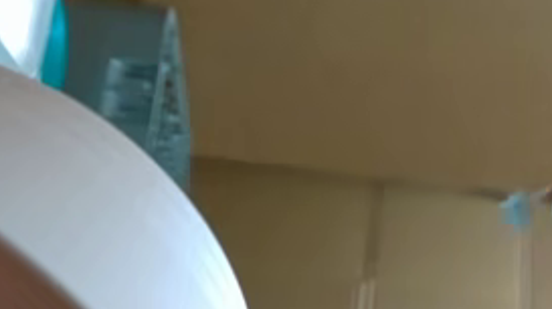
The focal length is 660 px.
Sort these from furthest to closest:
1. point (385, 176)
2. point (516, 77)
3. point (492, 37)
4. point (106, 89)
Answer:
point (385, 176) → point (516, 77) → point (492, 37) → point (106, 89)

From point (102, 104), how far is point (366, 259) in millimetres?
723

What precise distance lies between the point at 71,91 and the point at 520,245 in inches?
36.30

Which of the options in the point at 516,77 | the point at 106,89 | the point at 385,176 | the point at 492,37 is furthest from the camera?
the point at 385,176

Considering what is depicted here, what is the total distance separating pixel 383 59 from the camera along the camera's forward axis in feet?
2.727

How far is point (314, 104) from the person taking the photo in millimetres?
977

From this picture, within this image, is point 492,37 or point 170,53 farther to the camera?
point 492,37

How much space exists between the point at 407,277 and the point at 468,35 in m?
0.577

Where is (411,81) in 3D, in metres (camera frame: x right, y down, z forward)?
(0.177, -0.094, 0.875)

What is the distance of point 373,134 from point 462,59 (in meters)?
0.274

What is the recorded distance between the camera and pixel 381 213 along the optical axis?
4.047 feet

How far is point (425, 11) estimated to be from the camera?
0.723 m

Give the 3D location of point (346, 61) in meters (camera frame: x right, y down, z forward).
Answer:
(0.089, -0.116, 0.846)

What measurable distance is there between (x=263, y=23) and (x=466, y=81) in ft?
0.907

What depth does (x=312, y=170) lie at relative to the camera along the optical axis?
1246 millimetres

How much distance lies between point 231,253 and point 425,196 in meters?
0.379

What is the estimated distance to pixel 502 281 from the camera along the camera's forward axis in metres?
1.212

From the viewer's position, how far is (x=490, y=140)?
102.8 centimetres

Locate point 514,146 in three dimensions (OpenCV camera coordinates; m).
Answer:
(0.373, -0.011, 1.043)

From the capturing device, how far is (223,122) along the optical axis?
1075mm

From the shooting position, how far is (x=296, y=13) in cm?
75.5

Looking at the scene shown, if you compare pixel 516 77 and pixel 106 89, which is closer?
pixel 106 89

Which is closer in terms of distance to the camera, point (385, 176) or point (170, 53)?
point (170, 53)
